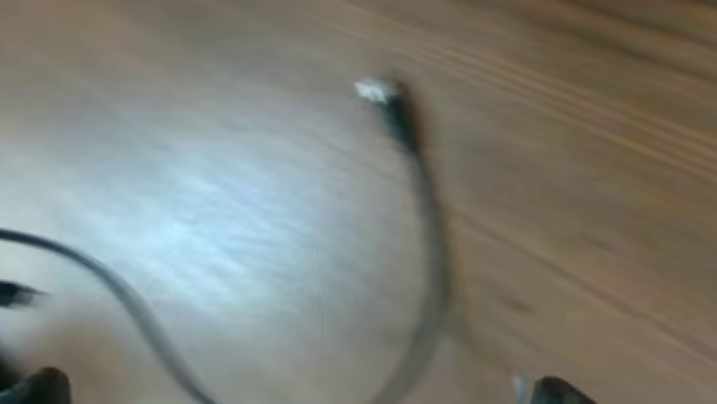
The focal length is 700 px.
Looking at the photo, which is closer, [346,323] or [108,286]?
[346,323]

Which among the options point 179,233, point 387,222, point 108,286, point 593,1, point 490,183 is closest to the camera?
point 593,1

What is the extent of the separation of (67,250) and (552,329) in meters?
0.293

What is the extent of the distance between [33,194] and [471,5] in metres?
0.315

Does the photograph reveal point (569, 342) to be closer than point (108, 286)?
Yes

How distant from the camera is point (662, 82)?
20.2 centimetres

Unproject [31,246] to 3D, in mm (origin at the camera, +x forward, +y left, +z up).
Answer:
(432, 209, -28)

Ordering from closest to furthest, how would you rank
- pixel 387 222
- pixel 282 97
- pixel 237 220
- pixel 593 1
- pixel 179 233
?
pixel 593 1
pixel 387 222
pixel 282 97
pixel 237 220
pixel 179 233

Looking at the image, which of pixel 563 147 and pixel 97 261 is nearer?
pixel 563 147

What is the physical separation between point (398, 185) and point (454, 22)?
62 mm

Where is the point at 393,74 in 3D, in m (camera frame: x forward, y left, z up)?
(0.256, -0.013, 0.047)

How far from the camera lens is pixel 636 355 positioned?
214 mm

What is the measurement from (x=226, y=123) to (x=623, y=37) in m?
0.174

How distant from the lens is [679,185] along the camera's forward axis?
0.202 m

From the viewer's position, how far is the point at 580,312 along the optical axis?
0.223m

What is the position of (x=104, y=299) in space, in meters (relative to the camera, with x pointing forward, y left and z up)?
(0.383, 0.142, -0.054)

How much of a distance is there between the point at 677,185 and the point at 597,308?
44mm

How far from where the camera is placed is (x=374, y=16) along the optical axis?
0.259m

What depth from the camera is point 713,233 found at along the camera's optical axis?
198 millimetres

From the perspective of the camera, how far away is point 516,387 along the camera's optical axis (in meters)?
0.238

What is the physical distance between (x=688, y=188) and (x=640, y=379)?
0.058m

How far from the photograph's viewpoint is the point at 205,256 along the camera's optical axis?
32.9 centimetres

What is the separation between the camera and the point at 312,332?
291mm
